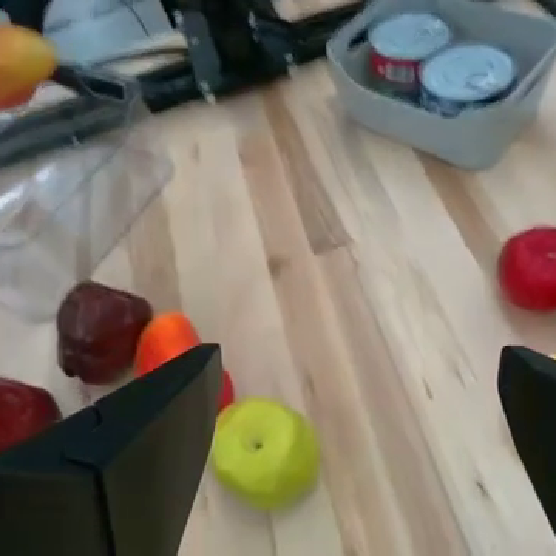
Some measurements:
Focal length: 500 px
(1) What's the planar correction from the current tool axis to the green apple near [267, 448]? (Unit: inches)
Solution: To center the green apple near [267, 448] on the tool axis, the gripper moves 1.6 inches left and 6.1 inches down.
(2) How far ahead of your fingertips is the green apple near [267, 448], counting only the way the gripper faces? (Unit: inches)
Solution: Around 6.4 inches forward.
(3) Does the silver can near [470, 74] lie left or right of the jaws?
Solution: Going by the photo, right.
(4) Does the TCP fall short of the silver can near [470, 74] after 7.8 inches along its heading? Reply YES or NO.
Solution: YES
